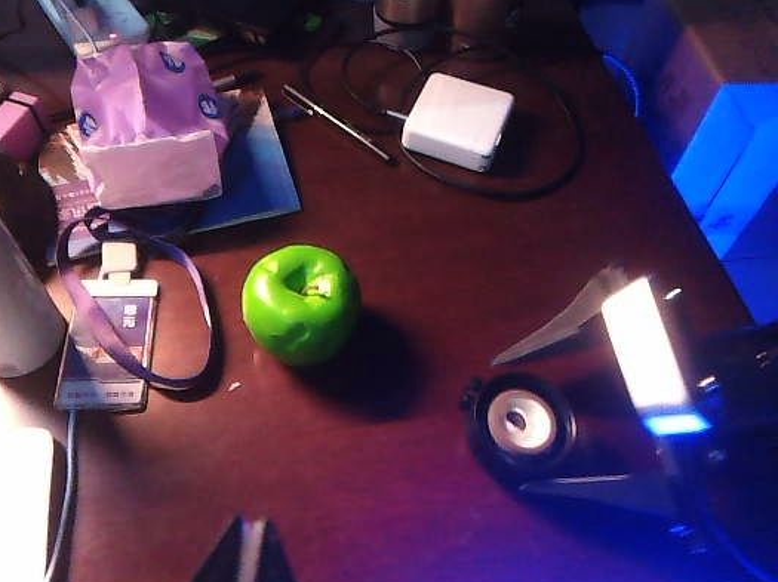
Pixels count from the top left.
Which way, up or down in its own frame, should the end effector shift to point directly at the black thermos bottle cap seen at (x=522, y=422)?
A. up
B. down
B
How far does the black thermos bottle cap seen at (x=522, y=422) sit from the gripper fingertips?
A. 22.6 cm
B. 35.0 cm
B
